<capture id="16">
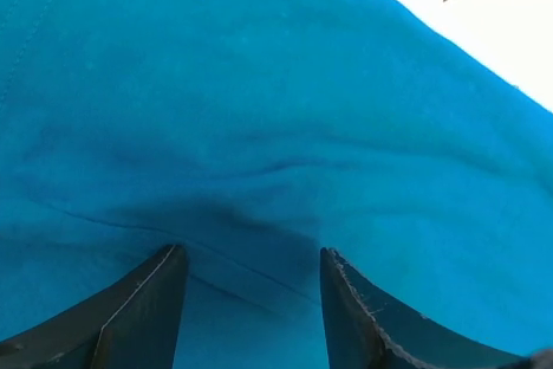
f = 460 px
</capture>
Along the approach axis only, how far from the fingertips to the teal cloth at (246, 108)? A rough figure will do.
4cm more.

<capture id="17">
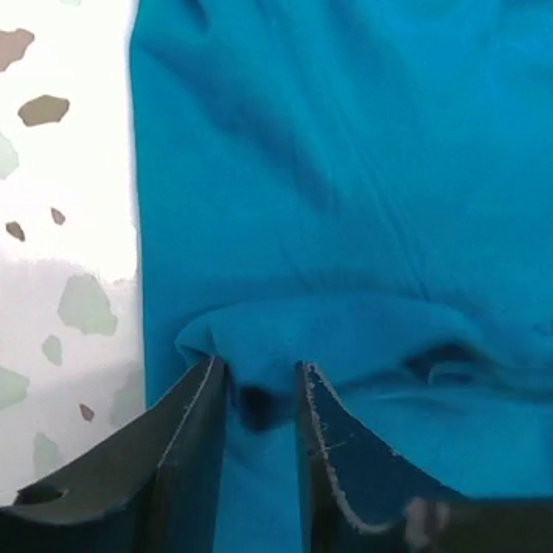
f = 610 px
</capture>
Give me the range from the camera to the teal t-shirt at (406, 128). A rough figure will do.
The teal t-shirt at (406, 128) sits about 21cm away.

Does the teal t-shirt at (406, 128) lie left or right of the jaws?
right

